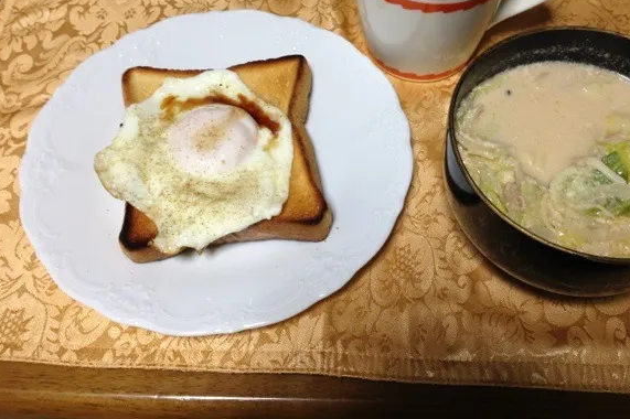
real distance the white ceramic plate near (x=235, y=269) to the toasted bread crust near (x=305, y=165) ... 7.1cm
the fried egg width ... 11.3cm
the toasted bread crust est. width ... 13.9cm
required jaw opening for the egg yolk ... 5.2cm
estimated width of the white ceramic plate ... 22.9cm
